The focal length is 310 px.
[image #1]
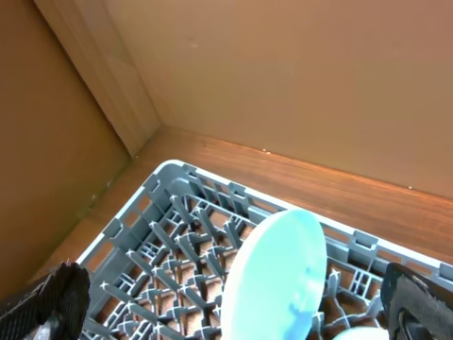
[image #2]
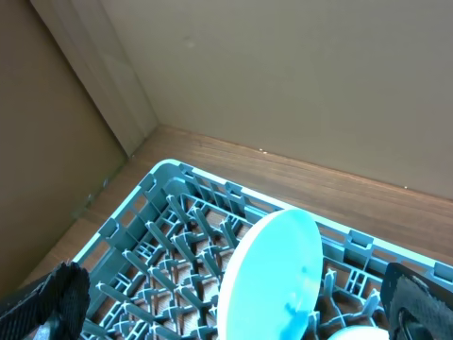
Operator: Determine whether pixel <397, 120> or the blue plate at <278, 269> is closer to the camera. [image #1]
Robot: blue plate at <278, 269>
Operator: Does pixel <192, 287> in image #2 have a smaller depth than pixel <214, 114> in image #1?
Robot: yes
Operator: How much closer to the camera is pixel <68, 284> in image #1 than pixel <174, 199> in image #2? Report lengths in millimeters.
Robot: 454
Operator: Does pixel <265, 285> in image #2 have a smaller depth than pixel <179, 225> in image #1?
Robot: yes
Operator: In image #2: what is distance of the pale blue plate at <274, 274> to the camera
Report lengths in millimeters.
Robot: 348
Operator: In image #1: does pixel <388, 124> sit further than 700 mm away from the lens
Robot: no
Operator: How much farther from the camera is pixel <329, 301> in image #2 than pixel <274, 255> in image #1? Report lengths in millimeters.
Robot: 87
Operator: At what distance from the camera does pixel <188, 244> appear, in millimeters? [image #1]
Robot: 488
